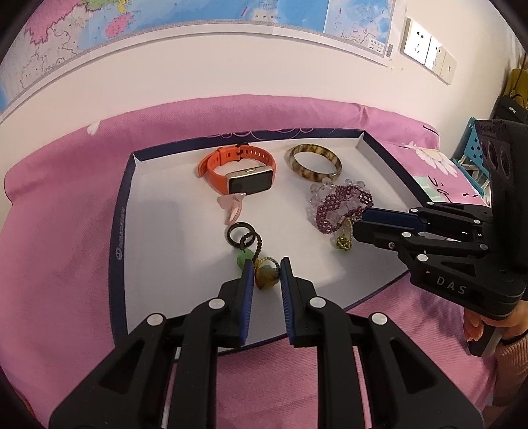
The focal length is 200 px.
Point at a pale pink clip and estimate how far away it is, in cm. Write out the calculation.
Pixel: (231, 201)
Opposite edges: (231, 194), (235, 222)
Span in pixels = sqrt((235 - 231)^2 + (222 - 194)^2) = 28 px
Real span: about 2.4 cm
Distance = focal length * real span / span in pixels = 200 * 2.4 / 28 = 17.1 cm
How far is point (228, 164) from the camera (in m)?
0.21
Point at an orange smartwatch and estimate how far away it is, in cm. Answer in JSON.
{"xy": [257, 179], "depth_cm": 17.4}
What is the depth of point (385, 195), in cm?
21.1
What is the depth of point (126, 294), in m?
0.10
